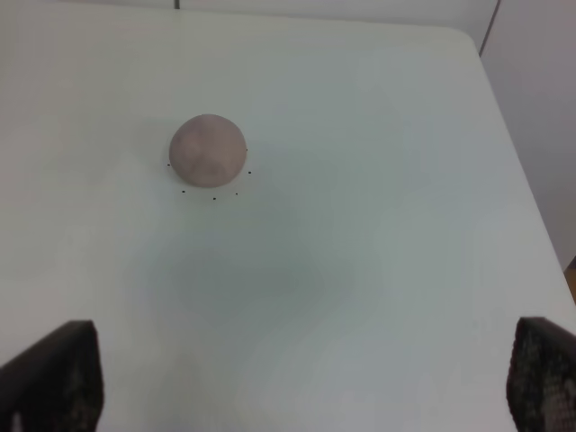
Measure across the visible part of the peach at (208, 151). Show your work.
Physical size ~ 6.6 cm
Endpoints: (182, 125), (234, 177)
Apparent size = sqrt((234 - 182)**2 + (177 - 125)**2) = 74 px
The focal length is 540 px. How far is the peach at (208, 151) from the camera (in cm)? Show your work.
Depth = focal length * physical size / apparent size = 540 * 6.6 / 74 = 48.2 cm
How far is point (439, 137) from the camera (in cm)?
57.1
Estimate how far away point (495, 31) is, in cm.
74.2
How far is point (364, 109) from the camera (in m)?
0.600
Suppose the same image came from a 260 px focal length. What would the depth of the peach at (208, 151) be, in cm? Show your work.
Depth = focal length * physical size / apparent size = 260 * 6.6 / 74 = 23.2 cm
